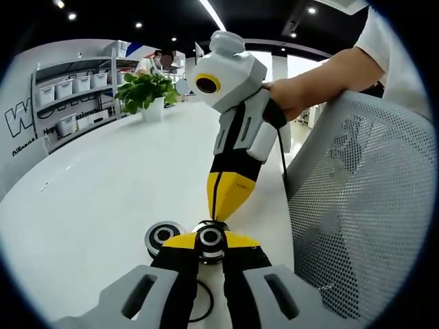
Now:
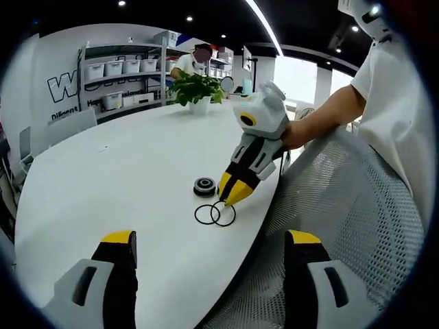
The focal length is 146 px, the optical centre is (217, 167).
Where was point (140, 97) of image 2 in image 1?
[95, 116]
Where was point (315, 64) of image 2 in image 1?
[269, 53]
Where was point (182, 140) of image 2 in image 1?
[129, 155]
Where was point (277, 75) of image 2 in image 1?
hidden
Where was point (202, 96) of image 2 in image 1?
[153, 98]
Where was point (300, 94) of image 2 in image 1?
hidden
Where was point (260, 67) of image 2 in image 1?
hidden
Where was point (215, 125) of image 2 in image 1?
[172, 128]
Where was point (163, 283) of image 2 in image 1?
out of view
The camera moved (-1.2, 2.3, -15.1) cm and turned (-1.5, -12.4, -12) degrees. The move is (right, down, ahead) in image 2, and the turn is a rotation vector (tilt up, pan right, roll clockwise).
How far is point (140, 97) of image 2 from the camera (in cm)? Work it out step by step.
Match in image 1: (95, 116)
Lens distortion: too large to triangulate
Depth by eye ≈ 216.1 cm
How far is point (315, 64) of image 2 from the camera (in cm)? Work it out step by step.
Match in image 1: (269, 53)
Lens distortion: too large to triangulate
Depth by eye ≈ 349.6 cm
